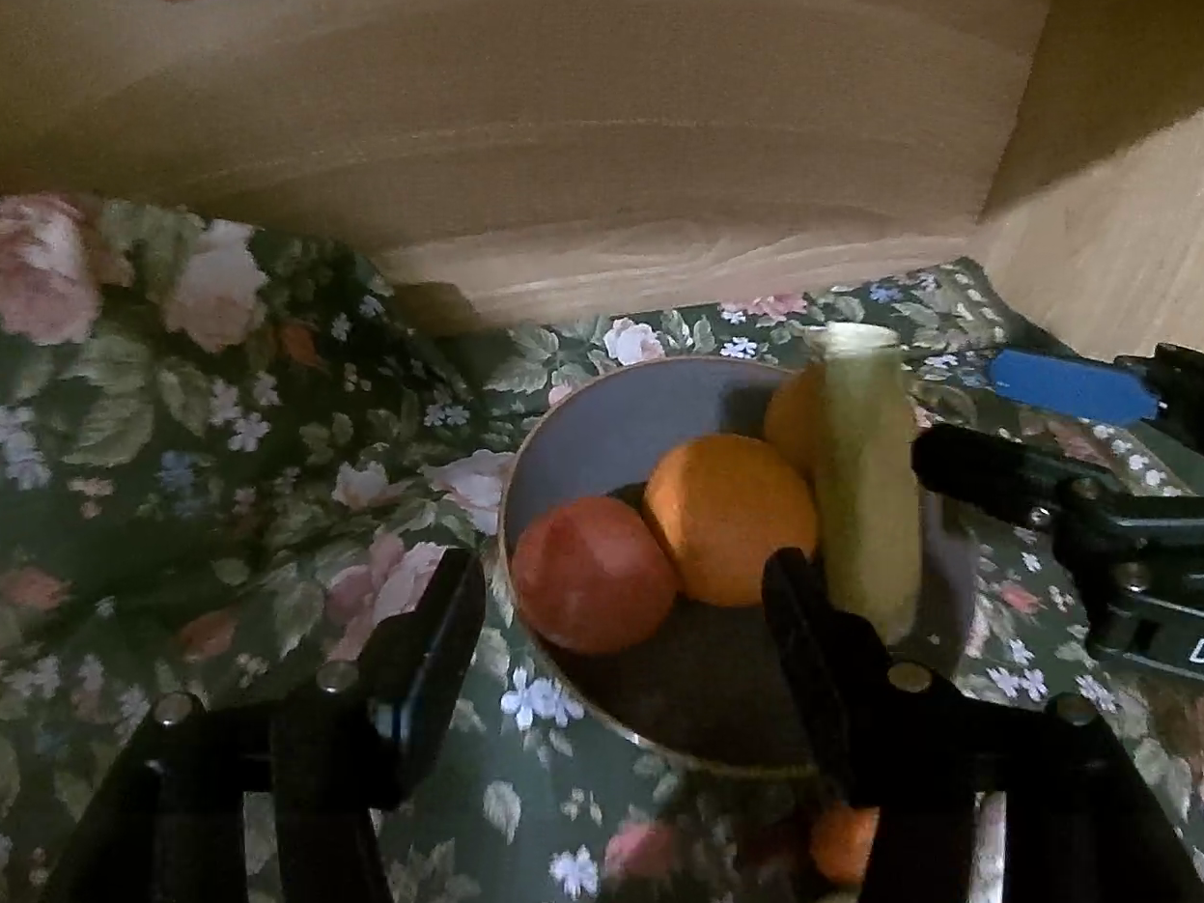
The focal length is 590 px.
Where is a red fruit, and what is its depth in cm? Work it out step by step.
Location: (595, 581)
Edges: (520, 613), (657, 545)
Size in pixels = sqrt((657 - 520)^2 + (613 - 545)^2) = 153 px
Real size ≈ 4.6 cm
Distance from the camera = focal length * real size / size in pixels = 590 * 4.6 / 153 = 17.7 cm
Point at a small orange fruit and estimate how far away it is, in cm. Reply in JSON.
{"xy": [723, 503], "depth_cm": 18.6}
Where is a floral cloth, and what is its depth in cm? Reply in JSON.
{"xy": [154, 451], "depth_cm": 14.5}
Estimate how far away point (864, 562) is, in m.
0.178
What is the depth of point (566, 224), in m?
0.286
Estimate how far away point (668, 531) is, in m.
0.187
